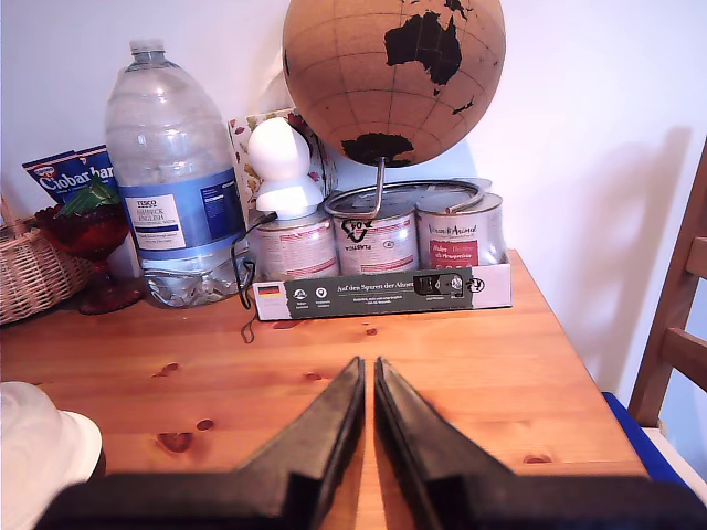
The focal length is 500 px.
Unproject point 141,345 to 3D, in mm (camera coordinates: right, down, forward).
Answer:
(-269, 99, 622)

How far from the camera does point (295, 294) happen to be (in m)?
0.617

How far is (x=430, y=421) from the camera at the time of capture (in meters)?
0.095

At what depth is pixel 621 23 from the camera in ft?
2.106

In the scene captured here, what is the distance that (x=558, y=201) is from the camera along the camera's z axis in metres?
0.740

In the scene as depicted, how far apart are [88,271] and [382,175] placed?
507mm

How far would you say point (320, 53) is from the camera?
0.495m

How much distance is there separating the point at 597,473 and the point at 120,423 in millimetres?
401

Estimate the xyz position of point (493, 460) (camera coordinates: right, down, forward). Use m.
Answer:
(0.022, 0.032, 0.082)

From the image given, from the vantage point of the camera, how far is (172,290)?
0.706 metres

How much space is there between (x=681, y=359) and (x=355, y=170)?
50.8cm

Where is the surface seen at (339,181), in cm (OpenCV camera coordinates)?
(-2.9, -12.0, 72.0)

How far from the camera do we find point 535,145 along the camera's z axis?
28.08 inches

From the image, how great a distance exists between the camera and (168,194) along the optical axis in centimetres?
64.1

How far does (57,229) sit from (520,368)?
61.9 cm

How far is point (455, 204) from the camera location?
0.600m

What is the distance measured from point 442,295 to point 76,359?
17.43 inches

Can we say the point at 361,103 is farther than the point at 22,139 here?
No

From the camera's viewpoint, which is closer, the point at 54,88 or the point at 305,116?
the point at 305,116

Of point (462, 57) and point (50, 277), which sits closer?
point (462, 57)

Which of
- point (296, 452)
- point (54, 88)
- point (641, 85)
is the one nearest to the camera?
point (296, 452)

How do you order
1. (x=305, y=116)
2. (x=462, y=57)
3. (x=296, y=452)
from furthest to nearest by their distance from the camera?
(x=305, y=116) > (x=462, y=57) > (x=296, y=452)

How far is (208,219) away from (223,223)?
23 millimetres
